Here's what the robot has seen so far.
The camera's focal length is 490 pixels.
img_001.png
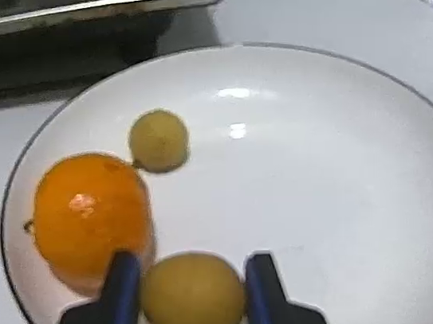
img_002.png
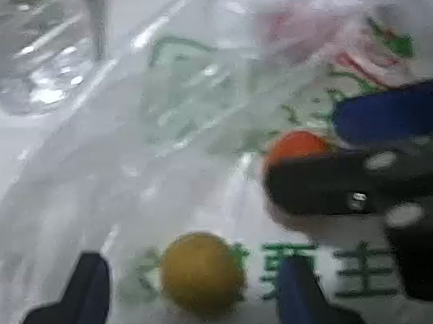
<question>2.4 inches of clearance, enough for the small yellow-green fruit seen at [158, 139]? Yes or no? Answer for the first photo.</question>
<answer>yes</answer>
